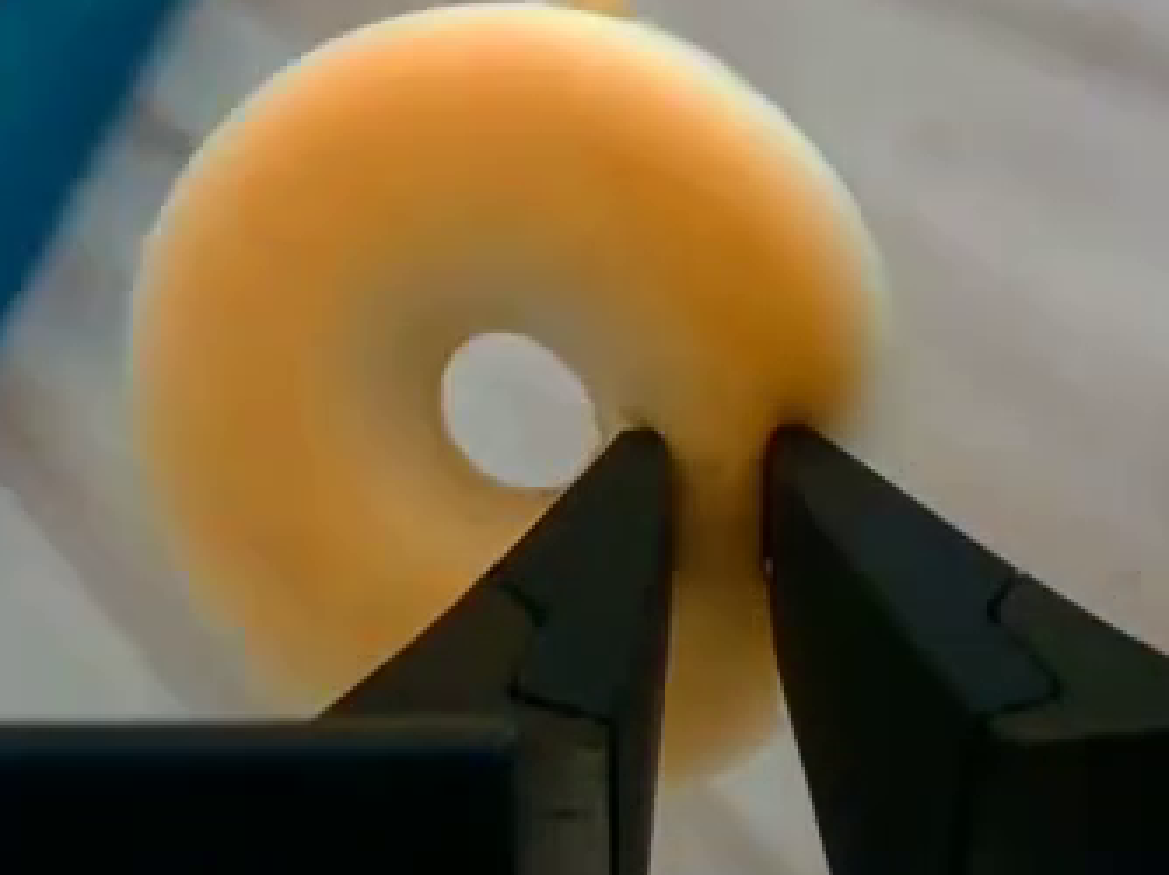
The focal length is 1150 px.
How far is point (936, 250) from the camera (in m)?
0.259
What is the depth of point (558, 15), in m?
0.105
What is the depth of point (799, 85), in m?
0.290
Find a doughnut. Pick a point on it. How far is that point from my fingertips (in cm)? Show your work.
Where the fingertips would meet: pixel (744, 495), depth ≈ 10.9 cm
Doughnut: pixel (509, 166), depth ≈ 10.4 cm
Ahead = object depth − fingertip depth = 10.4 − 10.9 = -0.5 cm
Right of the fingertips ≈ -2.2 cm
Down from the fingertips ≈ -3.1 cm
Total distance = √(ahead² + right² + down²) = √((-0.5)² + (-2.2)² + (-3.1)²) = 3.8 cm
